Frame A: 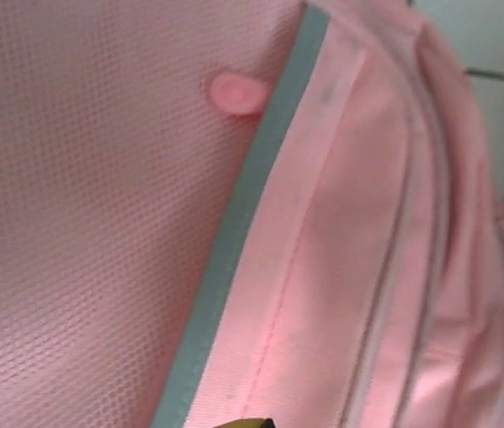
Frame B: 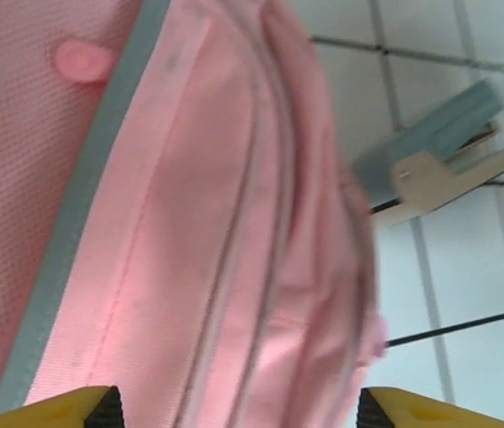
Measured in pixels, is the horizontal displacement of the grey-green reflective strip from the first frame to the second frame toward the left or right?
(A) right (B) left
B
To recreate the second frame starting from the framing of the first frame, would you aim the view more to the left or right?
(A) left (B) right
B
